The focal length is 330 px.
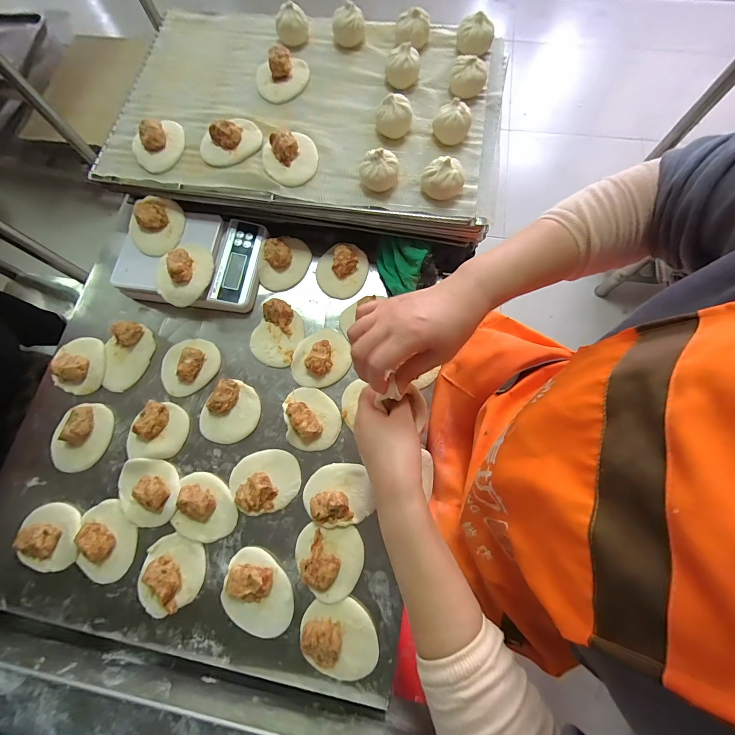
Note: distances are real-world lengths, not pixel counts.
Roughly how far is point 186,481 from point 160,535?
0.241 ft

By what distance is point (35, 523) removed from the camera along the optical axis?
0.44 meters

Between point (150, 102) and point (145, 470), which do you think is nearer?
point (145, 470)

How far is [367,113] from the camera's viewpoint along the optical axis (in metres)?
0.53

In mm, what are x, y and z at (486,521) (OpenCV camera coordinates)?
(128, 166, 353)

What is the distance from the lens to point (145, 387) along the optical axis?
508mm

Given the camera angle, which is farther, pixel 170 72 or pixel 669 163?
pixel 170 72

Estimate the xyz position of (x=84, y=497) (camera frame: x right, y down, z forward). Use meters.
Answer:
(-0.400, 0.184, 0.464)

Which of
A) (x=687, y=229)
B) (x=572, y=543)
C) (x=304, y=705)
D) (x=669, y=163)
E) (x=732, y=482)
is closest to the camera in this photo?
(x=732, y=482)

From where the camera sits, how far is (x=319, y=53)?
578 mm

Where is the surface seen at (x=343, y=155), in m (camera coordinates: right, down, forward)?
(-0.038, -0.329, 0.511)

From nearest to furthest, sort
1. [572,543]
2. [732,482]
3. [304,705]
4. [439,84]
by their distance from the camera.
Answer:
1. [732,482]
2. [572,543]
3. [304,705]
4. [439,84]

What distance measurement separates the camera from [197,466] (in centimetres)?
47.3

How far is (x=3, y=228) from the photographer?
93.6cm

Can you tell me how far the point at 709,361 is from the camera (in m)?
0.19

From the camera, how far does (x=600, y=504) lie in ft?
0.72

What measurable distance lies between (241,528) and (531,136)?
6.654 ft

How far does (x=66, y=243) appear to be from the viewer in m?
1.81

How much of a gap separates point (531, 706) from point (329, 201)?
1.896 ft

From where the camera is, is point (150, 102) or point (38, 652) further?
point (150, 102)

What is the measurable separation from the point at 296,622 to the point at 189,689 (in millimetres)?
135

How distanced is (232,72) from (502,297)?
2.065 ft

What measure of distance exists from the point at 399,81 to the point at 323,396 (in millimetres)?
519
